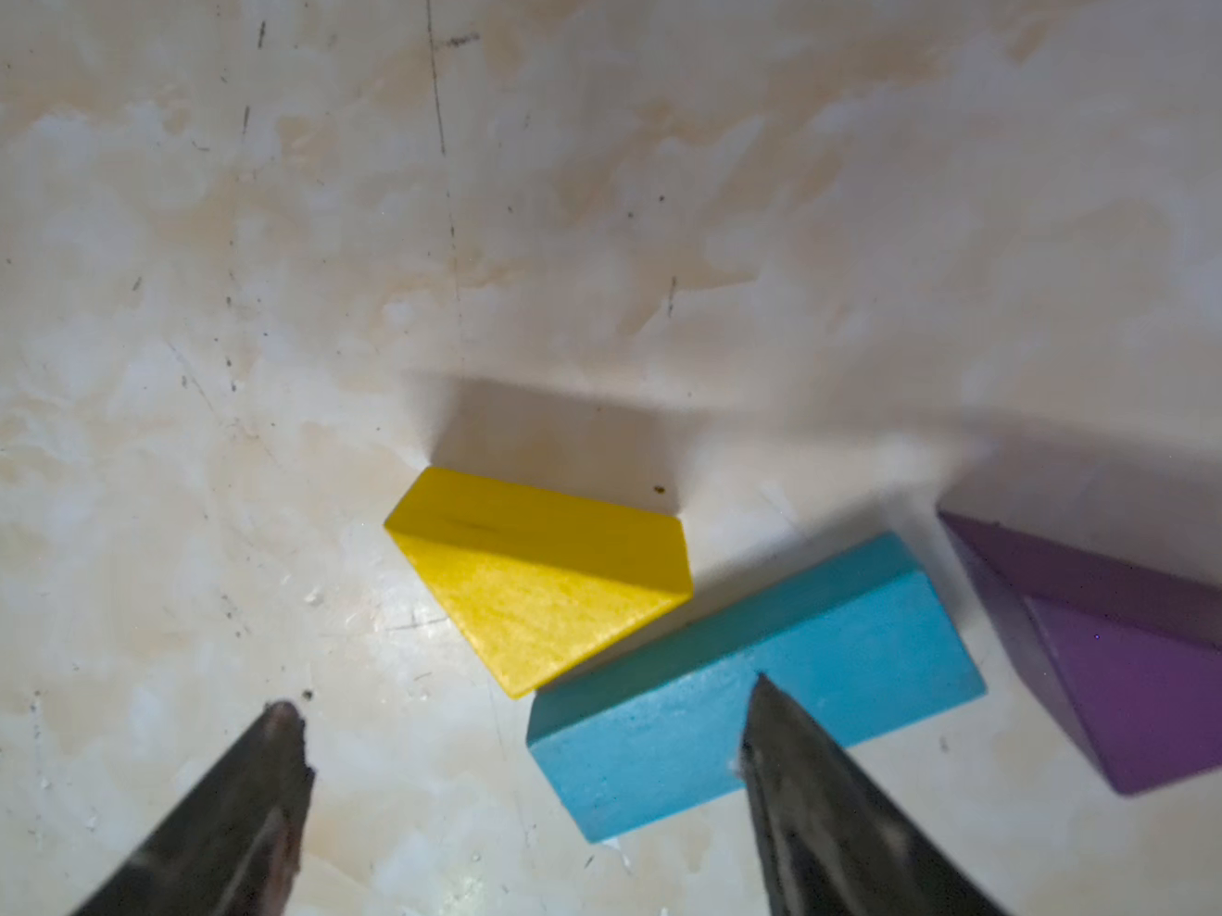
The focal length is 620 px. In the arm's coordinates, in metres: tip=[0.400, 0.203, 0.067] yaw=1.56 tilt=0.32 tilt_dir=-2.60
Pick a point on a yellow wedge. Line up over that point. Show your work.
Yellow wedge: pixel (544, 585)
Spot straight below the gripper: (554, 646)
Error right in the picture: about -0.002 m
Error up in the picture: about 0.011 m
Picture right, in the arm's axes = (cos(yaw), sin(yaw)) = (cos(1.56), sin(1.56)) = (0.011, 1.000)
Picture up, in the arm's axes = (-sin(yaw), cos(yaw)) = (-1.000, 0.011)
Move = error right * picture right + error up * picture up = -0.002 * (0.011, 1.000) + 0.011 * (-1.000, 0.011) = (-0.011, -0.002) m
New position = tip + move = (0.400, 0.203) + (-0.011, -0.002) = (0.389, 0.201) m
Length of the move = sqrt((-0.011)^2 + (-0.002)^2) = 0.011 m
Lined up already (within 0.02 m)? 0.011 < 0.02, so yes
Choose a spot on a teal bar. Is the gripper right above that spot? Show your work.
Teal bar: pixel (859, 641)
Spot straight below the gripper: (554, 646)
Error right in the picture: about 0.059 m
Error up in the picture: about -0.002 m
Picture right, in the arm's axes = (cos(yaw), sin(yaw)) = (cos(1.56), sin(1.56)) = (0.011, 1.000)
Picture up, in the arm's axes = (-sin(yaw), cos(yaw)) = (-1.000, 0.011)
Move = error right * picture right + error up * picture up = 0.059 * (0.011, 1.000) + (-0.002) * (-1.000, 0.011) = (0.003, 0.059) m
New position = tip + move = (0.400, 0.203) + (0.003, 0.059) = (0.403, 0.262) m
Length of the move = sqrt(0.003^2 + 0.059^2) = 0.059 m
Lined up (within 0.02 m)? 0.059 >= 0.02, so no
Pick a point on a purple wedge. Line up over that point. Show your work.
Purple wedge: pixel (1178, 687)
Spot straight below the gripper: (554, 646)
Error right in the picture: about 0.104 m
Error up in the picture: about 0.002 m
Picture right, in the arm's axes = (cos(yaw), sin(yaw)) = (cos(1.56), sin(1.56)) = (0.011, 1.000)
Picture up, in the arm's axes = (-sin(yaw), cos(yaw)) = (-1.000, 0.011)
Move = error right * picture right + error up * picture up = 0.104 * (0.011, 1.000) + 0.002 * (-1.000, 0.011) = (-0.001, 0.104) m
New position = tip + move = (0.400, 0.203) + (-0.001, 0.104) = (0.399, 0.307) m
Length of the move = sqrt((-0.001)^2 + 0.104^2) = 0.104 m
Lined up already (within 0.02 m)? 0.104 >= 0.02, so no
